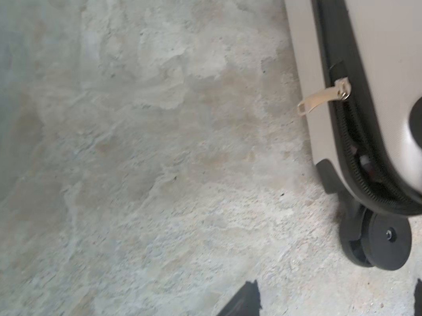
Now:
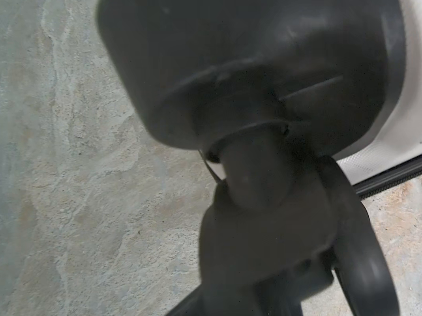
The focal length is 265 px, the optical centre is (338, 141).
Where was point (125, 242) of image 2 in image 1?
[158, 184]
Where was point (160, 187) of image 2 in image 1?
[205, 137]
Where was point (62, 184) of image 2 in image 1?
[84, 103]
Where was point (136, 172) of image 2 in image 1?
[179, 115]
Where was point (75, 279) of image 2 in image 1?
[88, 215]
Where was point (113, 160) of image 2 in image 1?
[154, 95]
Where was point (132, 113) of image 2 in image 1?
[181, 52]
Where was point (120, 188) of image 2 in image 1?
[158, 126]
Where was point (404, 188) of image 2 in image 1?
hidden
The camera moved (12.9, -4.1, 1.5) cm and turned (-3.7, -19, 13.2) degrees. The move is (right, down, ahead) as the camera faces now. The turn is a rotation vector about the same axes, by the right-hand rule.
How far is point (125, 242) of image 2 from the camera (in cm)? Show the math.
Match in image 1: (158, 184)
Lens distortion: small, but non-square pixels can throw off triangulation
Depth ≈ 23.2 cm
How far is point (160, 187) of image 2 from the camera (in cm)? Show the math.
Match in image 1: (205, 137)
Lens distortion: small
Without the rotation = (205, 137) rotated by (3.7, 19, -13.2) degrees = (302, 139)
Disparity in x = 302 - 160 = 142 px
Pixels from centre = 302 - 338 = -36 px
Depth = (focal length * move right - pixels from centre * move ahead) / disparity = (265 * 12.9 - (-36) * 1.5) / 142 = (3418.5 - (-54)) / 142 = 3472.5 / 142 = 24.5 cm
